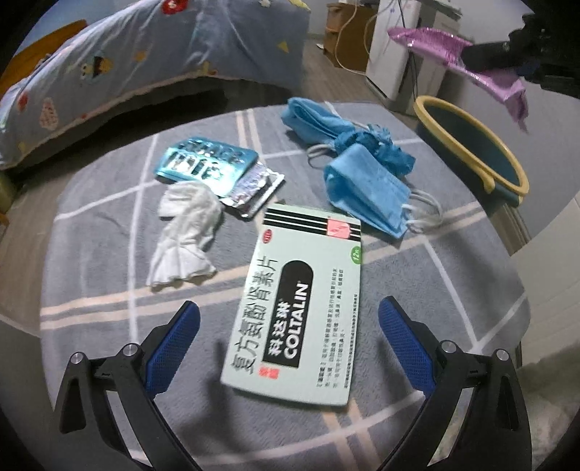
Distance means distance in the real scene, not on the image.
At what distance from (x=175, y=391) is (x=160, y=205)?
0.505 ft

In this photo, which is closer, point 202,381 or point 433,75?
point 202,381

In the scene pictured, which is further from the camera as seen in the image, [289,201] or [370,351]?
[289,201]

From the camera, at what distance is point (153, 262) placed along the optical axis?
0.485ft

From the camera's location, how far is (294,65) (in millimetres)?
441

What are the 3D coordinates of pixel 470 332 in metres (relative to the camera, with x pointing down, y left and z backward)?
(0.078, -0.150, -0.128)

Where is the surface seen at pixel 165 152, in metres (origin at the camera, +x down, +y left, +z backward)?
(-0.103, 0.148, -0.219)

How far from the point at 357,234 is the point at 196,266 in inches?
4.55

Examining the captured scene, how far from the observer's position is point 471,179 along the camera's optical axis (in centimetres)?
21.8

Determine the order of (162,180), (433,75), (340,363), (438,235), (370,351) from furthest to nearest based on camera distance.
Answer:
(433,75), (162,180), (438,235), (370,351), (340,363)

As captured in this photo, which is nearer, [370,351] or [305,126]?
[370,351]

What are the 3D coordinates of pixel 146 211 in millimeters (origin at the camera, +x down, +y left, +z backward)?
(-27, 135, -177)

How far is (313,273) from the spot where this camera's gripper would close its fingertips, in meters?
0.021

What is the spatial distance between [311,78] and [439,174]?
1047 mm

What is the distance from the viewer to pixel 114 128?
666 millimetres

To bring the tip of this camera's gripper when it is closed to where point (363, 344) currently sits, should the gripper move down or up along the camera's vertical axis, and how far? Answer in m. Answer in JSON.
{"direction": "down", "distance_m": 0.035}

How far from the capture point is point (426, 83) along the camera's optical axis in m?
0.656

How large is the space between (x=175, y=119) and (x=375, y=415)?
0.935 meters

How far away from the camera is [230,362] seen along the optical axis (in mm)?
106

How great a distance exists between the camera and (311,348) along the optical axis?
112 millimetres

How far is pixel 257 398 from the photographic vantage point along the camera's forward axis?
0.110m

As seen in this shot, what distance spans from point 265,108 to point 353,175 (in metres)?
0.192

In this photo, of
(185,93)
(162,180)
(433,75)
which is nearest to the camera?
(162,180)

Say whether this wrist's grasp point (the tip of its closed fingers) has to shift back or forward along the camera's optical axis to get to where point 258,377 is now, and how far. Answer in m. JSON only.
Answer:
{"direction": "back", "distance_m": 0.028}

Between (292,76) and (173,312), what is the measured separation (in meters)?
0.588

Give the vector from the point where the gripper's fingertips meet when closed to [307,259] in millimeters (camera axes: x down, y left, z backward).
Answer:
(-22, -11, -10)

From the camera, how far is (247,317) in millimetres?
120
